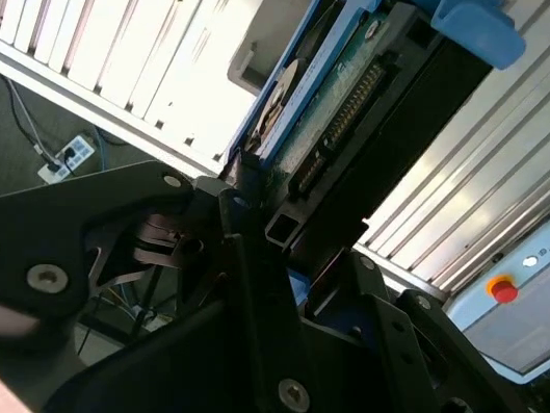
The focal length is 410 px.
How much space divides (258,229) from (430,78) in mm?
60

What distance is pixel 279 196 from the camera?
0.134 meters

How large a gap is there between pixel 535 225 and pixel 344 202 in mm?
540

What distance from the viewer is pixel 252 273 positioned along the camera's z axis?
90 mm

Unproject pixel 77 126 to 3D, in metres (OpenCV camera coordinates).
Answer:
(-0.665, -0.270, 1.359)

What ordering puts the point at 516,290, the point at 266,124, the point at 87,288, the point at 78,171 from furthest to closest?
the point at 78,171, the point at 516,290, the point at 266,124, the point at 87,288

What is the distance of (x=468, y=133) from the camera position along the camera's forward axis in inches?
19.70

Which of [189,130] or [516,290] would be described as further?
[516,290]

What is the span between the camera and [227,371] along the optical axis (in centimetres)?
7.2

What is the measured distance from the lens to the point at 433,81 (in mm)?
110

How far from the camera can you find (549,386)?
1903 mm

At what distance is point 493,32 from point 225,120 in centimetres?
41.1

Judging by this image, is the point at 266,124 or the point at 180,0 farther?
the point at 180,0

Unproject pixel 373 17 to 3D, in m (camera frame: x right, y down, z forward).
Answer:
(0.030, -0.058, 0.130)

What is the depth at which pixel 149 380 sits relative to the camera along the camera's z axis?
0.064 meters

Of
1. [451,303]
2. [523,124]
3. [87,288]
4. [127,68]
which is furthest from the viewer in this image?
[451,303]

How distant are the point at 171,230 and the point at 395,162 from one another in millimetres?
67

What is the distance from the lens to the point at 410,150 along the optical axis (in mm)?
119

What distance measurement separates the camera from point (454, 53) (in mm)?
107

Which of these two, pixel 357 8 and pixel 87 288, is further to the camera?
pixel 357 8

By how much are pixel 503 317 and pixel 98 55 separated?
0.638 m

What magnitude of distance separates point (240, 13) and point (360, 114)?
36.9 cm

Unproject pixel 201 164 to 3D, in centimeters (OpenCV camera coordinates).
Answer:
(-9.4, -5.2, 52.0)
